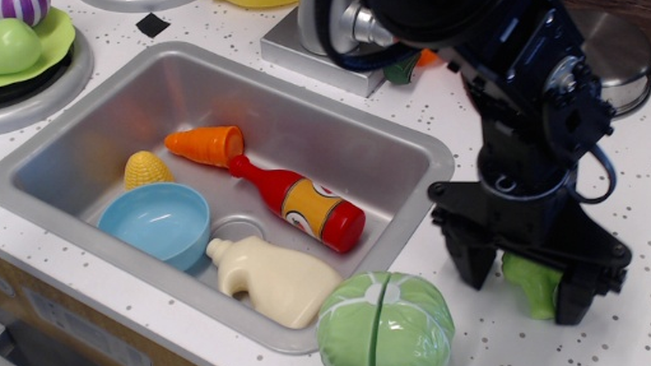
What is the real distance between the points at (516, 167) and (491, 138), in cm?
1.6
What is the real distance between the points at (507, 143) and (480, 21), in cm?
11.2
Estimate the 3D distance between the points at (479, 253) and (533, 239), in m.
0.06
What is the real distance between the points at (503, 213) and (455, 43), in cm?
15.6
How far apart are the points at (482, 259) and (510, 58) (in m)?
0.20
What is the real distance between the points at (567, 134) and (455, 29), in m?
0.10
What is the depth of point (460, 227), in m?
0.40
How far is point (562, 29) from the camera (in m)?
0.26
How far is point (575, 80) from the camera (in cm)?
28.0
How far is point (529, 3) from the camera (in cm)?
25.1
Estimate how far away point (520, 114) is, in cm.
31.7
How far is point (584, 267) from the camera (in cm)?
37.1
